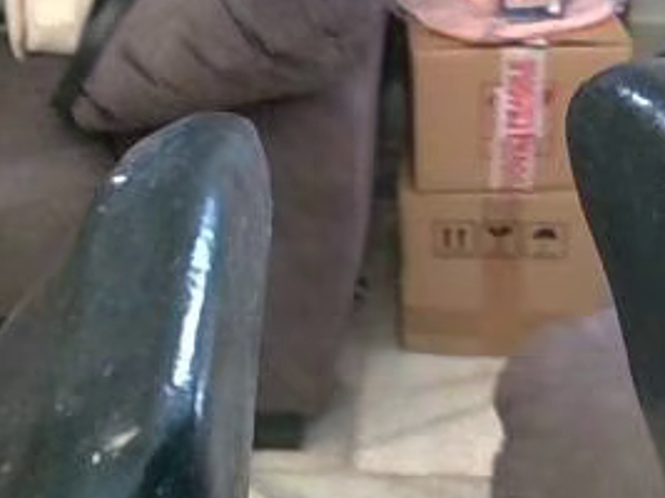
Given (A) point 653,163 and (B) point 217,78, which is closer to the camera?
(A) point 653,163

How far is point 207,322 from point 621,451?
0.351 metres

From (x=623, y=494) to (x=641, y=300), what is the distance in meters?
0.316

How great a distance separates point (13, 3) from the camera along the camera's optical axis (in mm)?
975

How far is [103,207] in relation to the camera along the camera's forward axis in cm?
7.7

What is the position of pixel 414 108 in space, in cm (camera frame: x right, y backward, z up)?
(8.5, -103.3, 14.6)

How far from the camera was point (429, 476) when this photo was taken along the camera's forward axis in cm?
106.4

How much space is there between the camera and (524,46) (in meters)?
0.984

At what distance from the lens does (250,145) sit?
0.091 m

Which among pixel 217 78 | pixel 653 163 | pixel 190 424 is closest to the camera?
pixel 190 424

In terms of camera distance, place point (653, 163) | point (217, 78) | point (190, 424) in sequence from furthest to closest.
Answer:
point (217, 78) → point (653, 163) → point (190, 424)

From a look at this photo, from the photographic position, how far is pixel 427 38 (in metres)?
1.013

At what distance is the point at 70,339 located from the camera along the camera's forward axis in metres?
0.063

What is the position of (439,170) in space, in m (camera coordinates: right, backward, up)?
(0.114, -1.068, 0.084)

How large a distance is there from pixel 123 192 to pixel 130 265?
0.011 metres

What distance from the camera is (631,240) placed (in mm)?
85

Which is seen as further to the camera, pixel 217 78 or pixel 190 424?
pixel 217 78

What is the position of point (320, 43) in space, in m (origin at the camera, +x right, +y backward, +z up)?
(-0.011, -0.798, 0.166)

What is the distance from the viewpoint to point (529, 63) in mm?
993

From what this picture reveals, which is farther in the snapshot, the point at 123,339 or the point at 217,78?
the point at 217,78

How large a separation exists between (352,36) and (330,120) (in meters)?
0.078

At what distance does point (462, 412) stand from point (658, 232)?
1.077 metres

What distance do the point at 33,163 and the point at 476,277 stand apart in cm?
50.3
